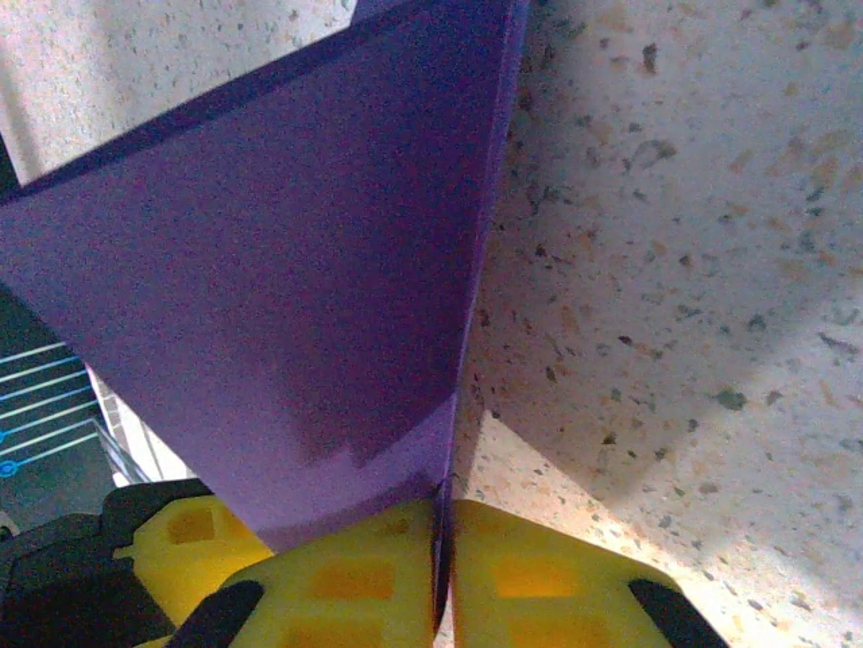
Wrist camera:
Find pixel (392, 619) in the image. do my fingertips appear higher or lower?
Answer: Higher.
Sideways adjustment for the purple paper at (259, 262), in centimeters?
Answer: Left 2.5 cm.
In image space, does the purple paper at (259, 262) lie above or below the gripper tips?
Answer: Above.
